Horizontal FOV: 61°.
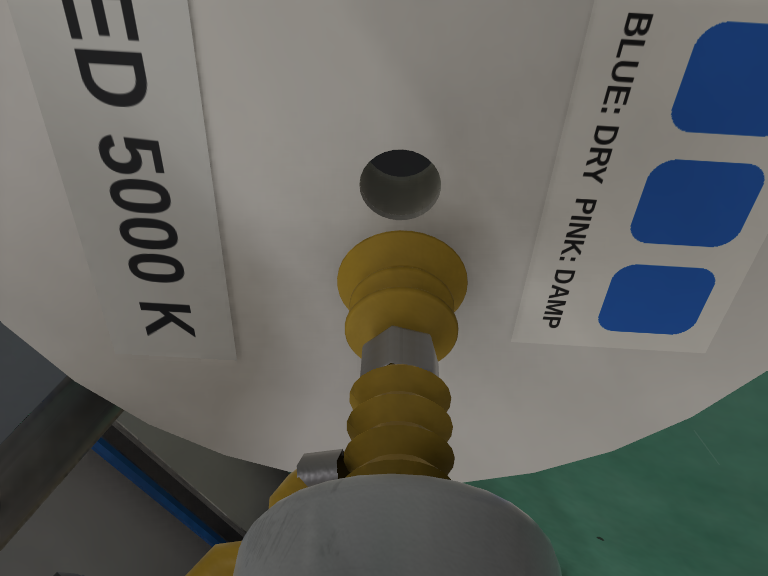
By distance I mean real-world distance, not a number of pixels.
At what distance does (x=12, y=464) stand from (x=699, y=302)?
0.746 feet

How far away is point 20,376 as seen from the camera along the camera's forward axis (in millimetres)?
351

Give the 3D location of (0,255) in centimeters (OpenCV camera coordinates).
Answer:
(-7.3, -0.6, 12.4)

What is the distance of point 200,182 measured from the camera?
11.2cm

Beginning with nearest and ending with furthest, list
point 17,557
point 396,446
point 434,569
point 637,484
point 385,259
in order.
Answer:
point 434,569 → point 396,446 → point 385,259 → point 637,484 → point 17,557

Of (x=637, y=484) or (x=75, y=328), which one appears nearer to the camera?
(x=75, y=328)

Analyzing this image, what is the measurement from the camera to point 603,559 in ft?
1.653

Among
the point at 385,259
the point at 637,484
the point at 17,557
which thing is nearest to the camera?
the point at 385,259

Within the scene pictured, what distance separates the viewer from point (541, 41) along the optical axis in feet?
0.312

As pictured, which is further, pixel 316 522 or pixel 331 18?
pixel 331 18

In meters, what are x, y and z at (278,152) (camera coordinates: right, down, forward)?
(-0.017, -0.022, 0.108)

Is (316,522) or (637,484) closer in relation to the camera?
(316,522)

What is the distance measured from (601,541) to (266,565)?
475 millimetres

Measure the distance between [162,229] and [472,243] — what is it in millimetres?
56

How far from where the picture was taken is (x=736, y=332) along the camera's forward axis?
13.1 centimetres

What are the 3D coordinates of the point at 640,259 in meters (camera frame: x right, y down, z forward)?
(0.047, -0.005, 0.119)

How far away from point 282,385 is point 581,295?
0.067 meters

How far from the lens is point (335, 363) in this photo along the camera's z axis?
0.460 feet

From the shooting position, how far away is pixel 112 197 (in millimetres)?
114

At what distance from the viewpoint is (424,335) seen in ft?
0.353

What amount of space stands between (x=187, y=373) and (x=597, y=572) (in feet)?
1.608

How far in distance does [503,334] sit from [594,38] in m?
0.060

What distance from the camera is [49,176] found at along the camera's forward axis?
113 millimetres
